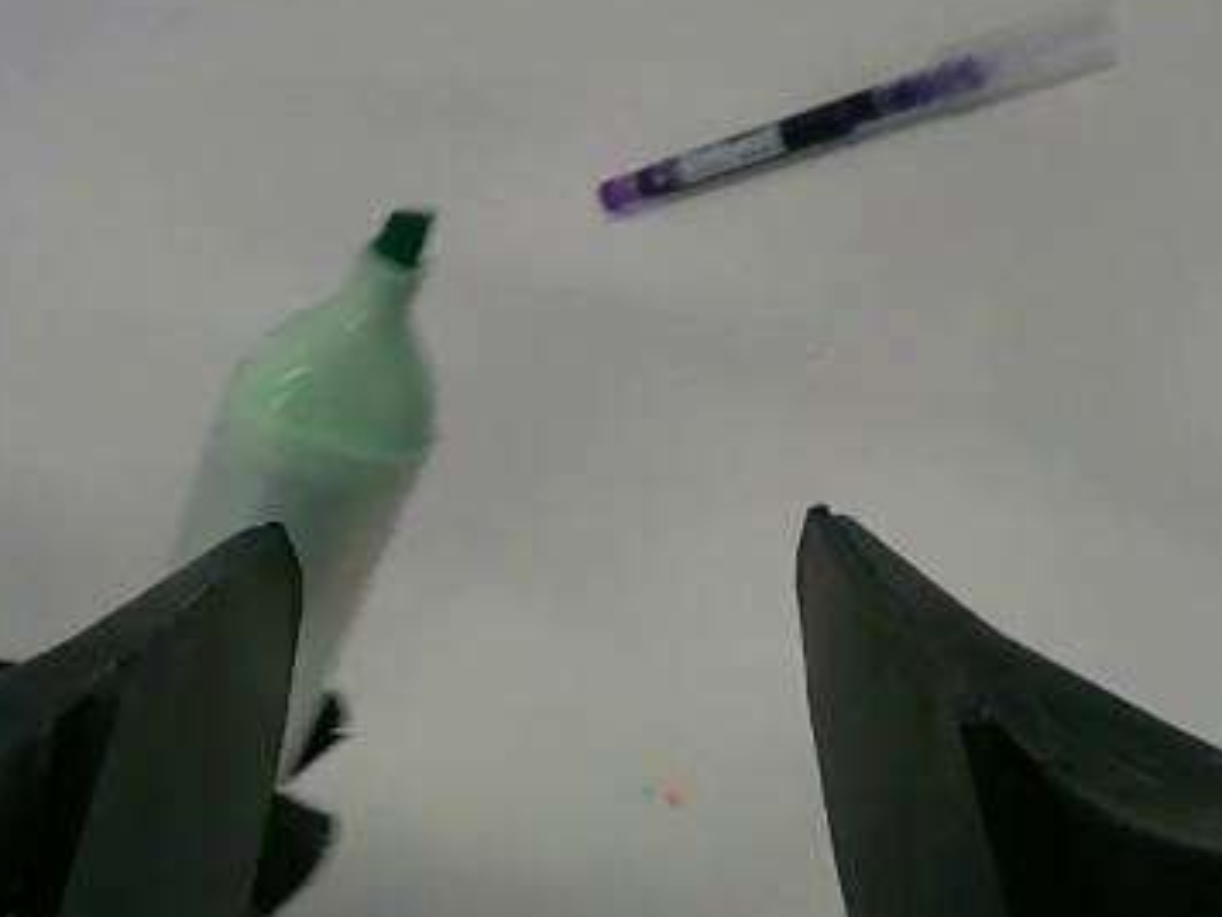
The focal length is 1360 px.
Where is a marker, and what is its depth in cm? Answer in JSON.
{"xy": [1062, 46], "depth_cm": 30.4}
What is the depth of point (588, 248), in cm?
37.8
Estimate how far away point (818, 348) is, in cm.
32.9
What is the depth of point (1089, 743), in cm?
8.5
